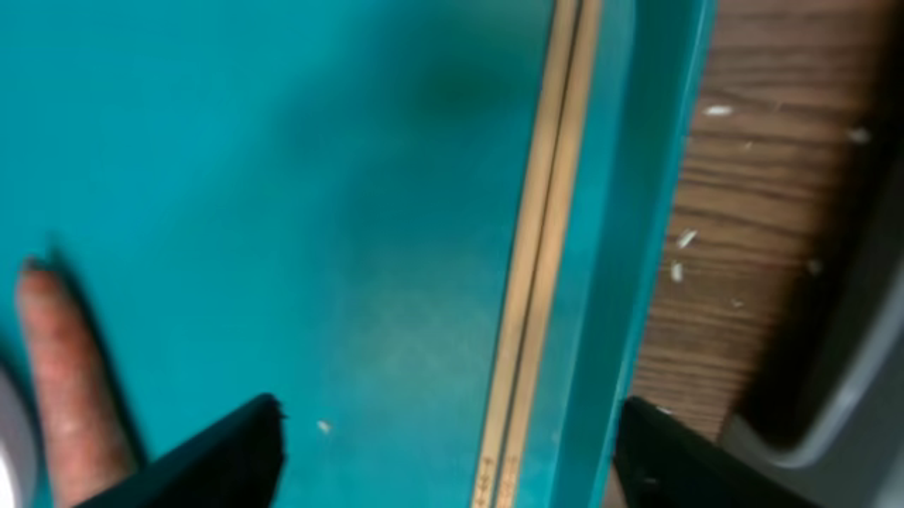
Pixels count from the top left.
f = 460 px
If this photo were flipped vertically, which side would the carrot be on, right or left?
left
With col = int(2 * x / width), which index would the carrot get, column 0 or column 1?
column 0
